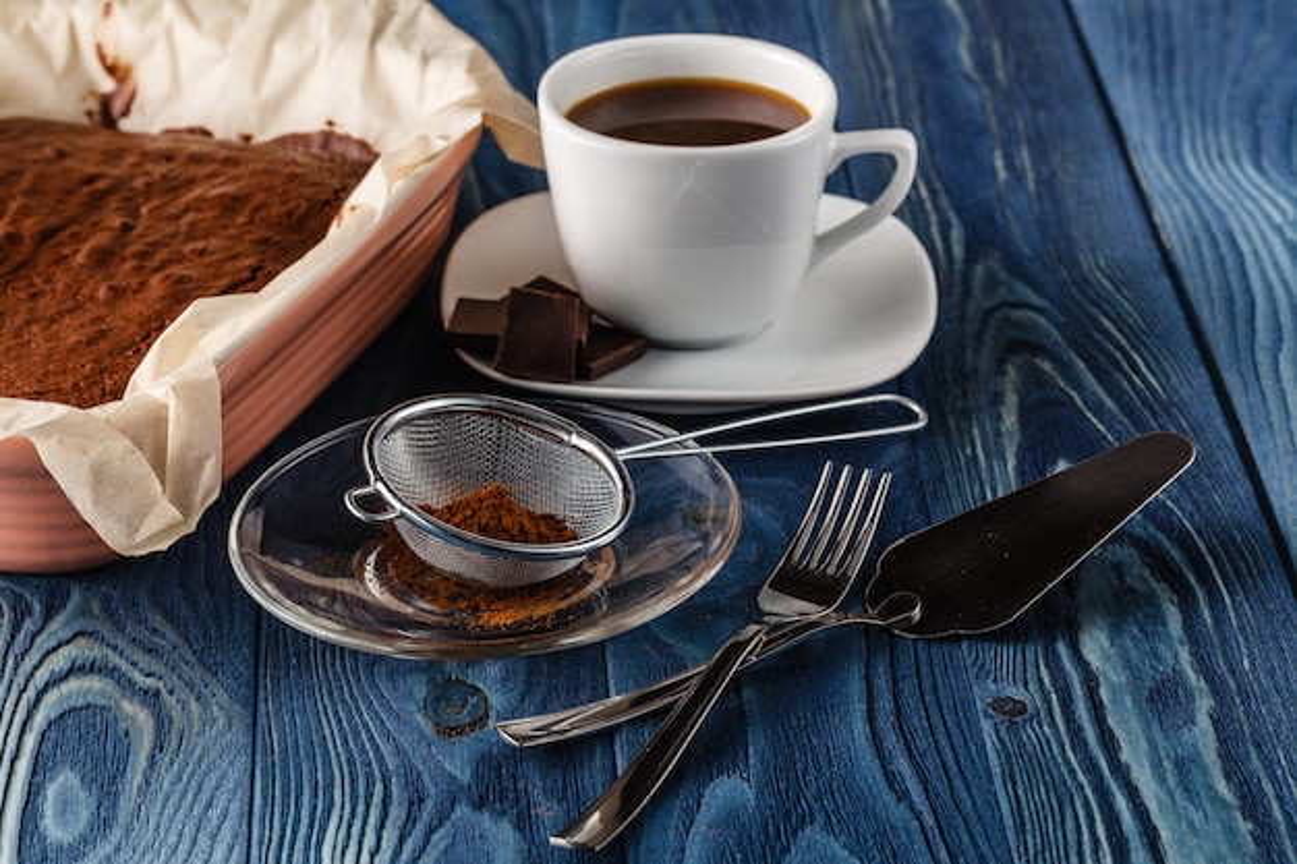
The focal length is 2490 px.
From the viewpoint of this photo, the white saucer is 756 mm away.
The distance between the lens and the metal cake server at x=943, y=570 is 666 mm.
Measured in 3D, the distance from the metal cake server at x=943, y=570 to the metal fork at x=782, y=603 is 44 mm.
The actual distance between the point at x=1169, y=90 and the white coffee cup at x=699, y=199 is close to 302 mm.
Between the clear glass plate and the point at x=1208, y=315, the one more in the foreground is the clear glass plate.
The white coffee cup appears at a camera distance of 722 mm.
